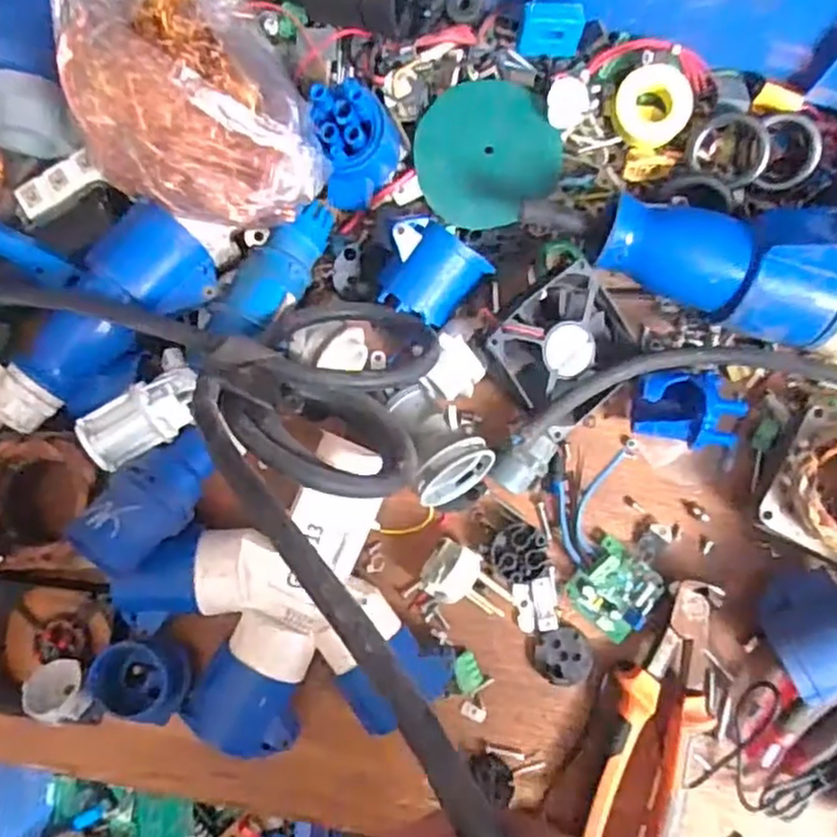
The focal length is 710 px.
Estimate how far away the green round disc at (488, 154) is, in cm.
45.4
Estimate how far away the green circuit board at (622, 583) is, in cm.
44.3
